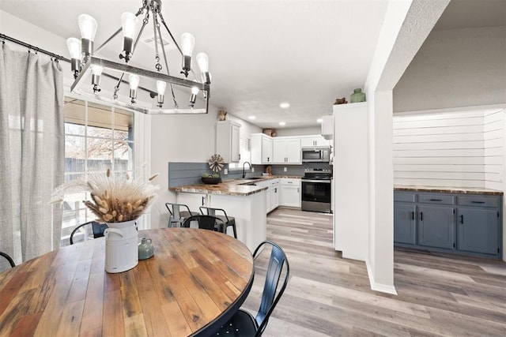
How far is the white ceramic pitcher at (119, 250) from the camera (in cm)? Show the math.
Opposite edges: (121, 222), (121, 272)
Physical size ≈ 24.9 cm
Size in pixels = 272 − 222 = 50 px
Focal length ≈ 210 px
Depth = focal length × physical size ÷ size in pixels = 210 × 24.9 ÷ 50 = 104.6 cm
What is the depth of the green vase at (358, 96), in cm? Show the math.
Opposite edges: (350, 96), (365, 96)
Physical size ≈ 20.6 cm
Size in pixels = 365 − 350 = 15 px
Depth = focal length × physical size ÷ size in pixels = 210 × 20.6 ÷ 15 = 288.4 cm
